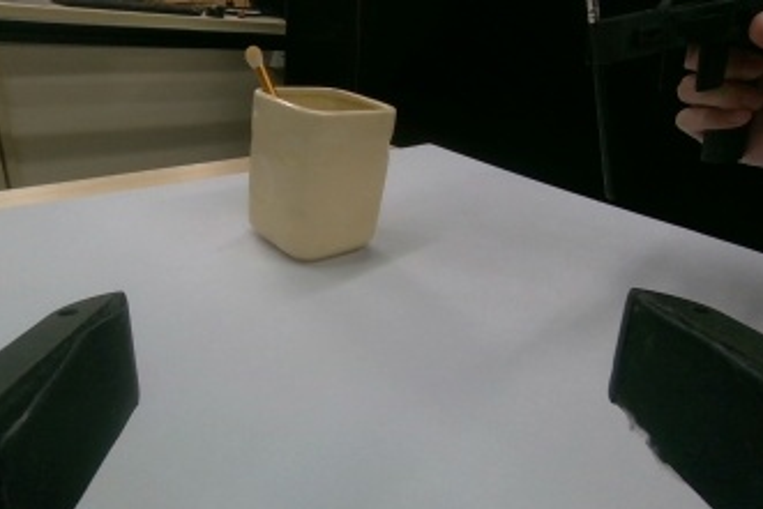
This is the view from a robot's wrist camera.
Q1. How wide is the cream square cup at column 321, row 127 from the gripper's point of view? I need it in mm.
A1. 98 mm

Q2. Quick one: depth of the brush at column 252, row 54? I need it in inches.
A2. 13.6 in

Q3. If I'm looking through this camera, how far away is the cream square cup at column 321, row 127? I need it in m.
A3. 0.315 m

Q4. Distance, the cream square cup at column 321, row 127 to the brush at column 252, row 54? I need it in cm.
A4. 8.4 cm

